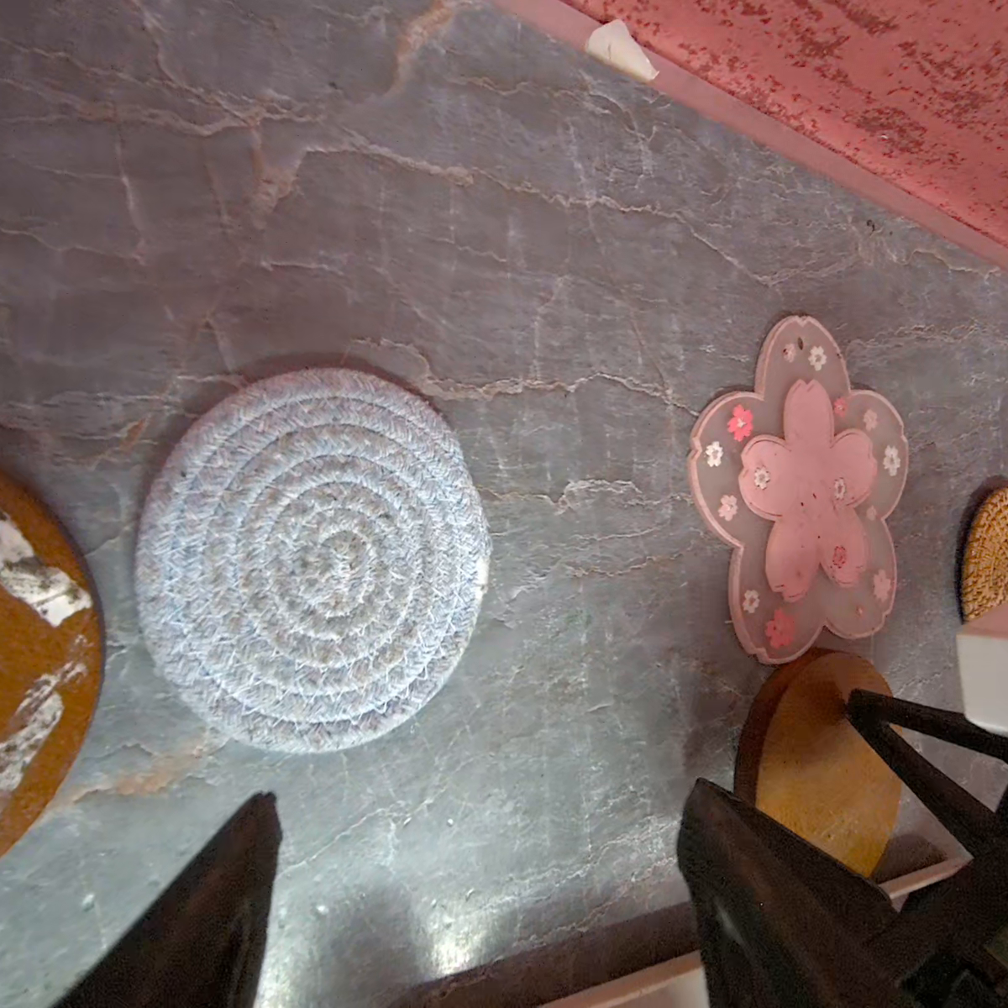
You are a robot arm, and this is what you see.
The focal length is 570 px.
- If the camera were focused on the brown disc, would switching to the grey woven round mean focusing nearer?
A. yes
B. no
- A
- If the grey woven round is towed to the right on screen, is it being pulled toward the brown disc?
A. yes
B. no
- A
- Cutting away the image from the top down, is the brown disc gone before the grey woven round?
A. yes
B. no
- B
- If a sonar at the camera pinged, whose echo would come back first, the brown disc or the grey woven round?
A. the brown disc
B. the grey woven round
- B
- A caption banner slides in from one edge of the photo. From which edge, bottom or top, must it come to cover the brown disc before the grey woven round?
A. top
B. bottom
- B
- To line the grey woven round up vertically with the brown disc in the picture, must the grey woven round slide to the right?
A. no
B. yes
- B
